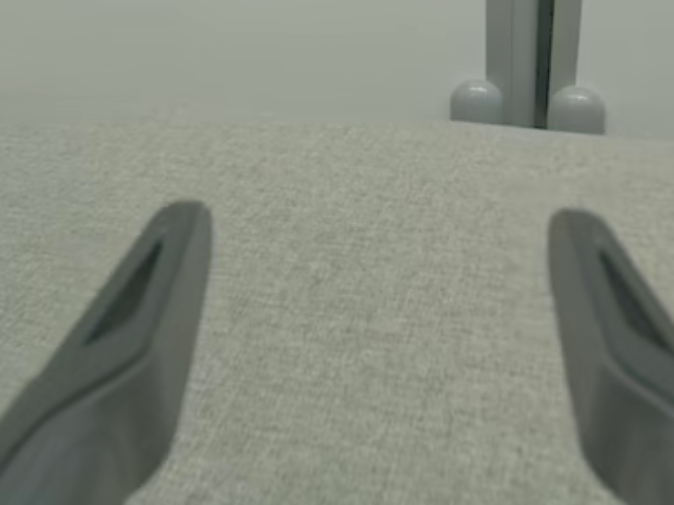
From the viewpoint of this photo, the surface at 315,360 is 8 inches away.
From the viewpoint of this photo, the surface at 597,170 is 11 inches away.
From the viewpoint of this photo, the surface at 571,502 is 7 inches away.
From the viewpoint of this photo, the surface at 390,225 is 10 inches away.
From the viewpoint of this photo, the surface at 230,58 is 26 inches away.
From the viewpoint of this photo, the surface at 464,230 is 10 inches away.
